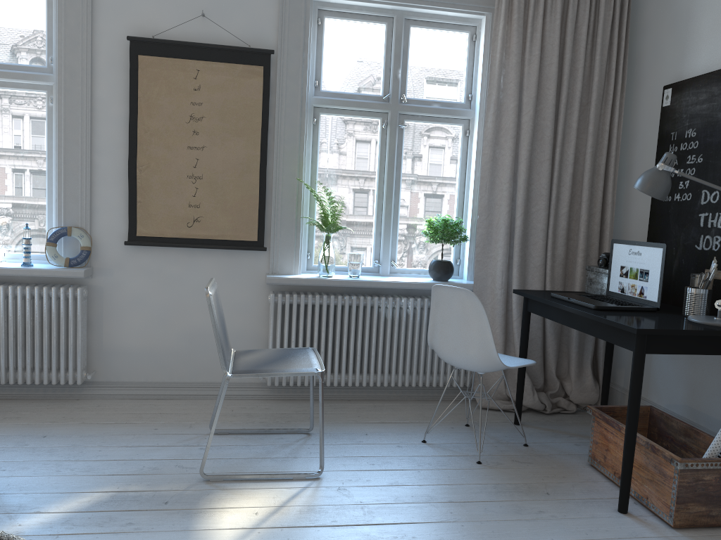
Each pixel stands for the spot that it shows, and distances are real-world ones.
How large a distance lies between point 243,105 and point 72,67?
0.92 metres

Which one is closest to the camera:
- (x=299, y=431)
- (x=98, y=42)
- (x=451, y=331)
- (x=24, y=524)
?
(x=24, y=524)

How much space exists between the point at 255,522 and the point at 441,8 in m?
2.99

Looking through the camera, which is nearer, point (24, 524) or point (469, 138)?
point (24, 524)

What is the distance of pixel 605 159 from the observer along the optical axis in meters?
3.69

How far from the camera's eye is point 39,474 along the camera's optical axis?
2.55 metres

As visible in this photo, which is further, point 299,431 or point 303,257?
point 303,257

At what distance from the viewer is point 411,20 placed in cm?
376

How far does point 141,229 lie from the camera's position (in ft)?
11.6

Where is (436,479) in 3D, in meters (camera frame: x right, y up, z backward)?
(0.33, -0.86, -2.71)

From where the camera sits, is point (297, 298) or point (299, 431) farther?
point (297, 298)

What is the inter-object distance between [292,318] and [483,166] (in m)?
1.41

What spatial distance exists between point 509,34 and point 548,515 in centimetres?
258

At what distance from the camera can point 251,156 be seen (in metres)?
3.56

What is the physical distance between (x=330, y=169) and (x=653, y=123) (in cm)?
188

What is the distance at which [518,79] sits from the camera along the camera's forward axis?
3542 mm

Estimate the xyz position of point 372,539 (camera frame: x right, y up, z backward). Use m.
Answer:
(0.04, -0.91, -2.19)

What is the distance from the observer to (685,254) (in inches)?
124

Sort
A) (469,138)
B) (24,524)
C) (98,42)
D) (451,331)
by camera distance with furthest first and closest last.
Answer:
1. (469,138)
2. (98,42)
3. (451,331)
4. (24,524)

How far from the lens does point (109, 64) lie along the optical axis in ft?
11.2

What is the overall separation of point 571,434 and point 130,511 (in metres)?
2.28

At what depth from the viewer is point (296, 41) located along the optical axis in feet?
11.6

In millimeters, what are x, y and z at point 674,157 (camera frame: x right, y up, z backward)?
(1352, 537, -2691)
